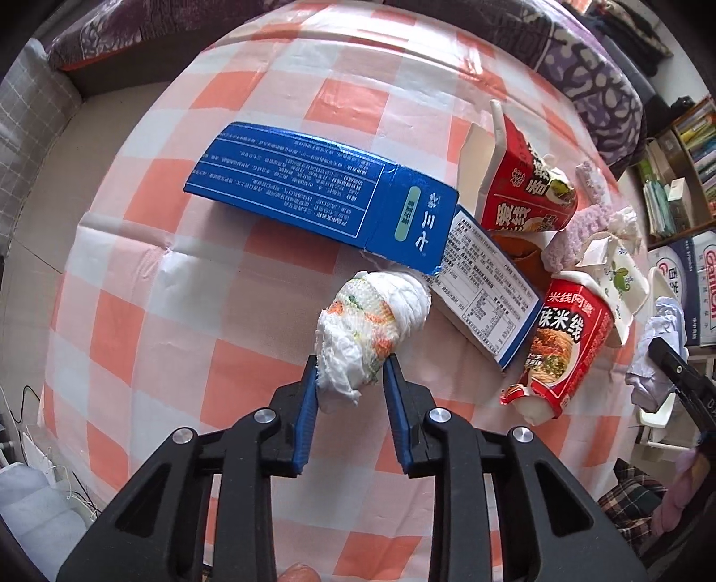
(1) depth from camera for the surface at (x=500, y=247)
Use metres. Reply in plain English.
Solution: The range from the camera to the surface at (x=500, y=247) is 0.170 m.
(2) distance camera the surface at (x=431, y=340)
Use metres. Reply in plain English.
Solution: The surface at (x=431, y=340) sits 0.171 m from the camera.
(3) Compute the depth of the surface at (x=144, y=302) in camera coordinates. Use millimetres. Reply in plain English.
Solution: The distance between the lens and the surface at (x=144, y=302) is 147 mm.
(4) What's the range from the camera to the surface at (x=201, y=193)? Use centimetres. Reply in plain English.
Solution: The camera is separated from the surface at (x=201, y=193) by 13.3 cm.
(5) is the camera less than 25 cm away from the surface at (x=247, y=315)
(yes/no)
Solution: yes
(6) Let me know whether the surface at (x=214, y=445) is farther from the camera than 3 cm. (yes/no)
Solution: yes
